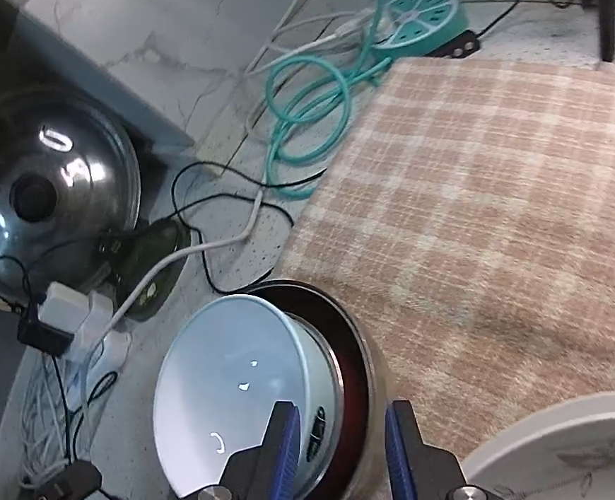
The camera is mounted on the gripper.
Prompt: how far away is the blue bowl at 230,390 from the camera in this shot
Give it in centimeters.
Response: Around 22.0 cm.

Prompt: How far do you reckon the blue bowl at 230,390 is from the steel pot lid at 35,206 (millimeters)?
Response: Around 407 mm.

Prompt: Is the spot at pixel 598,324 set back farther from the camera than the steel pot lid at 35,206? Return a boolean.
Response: False

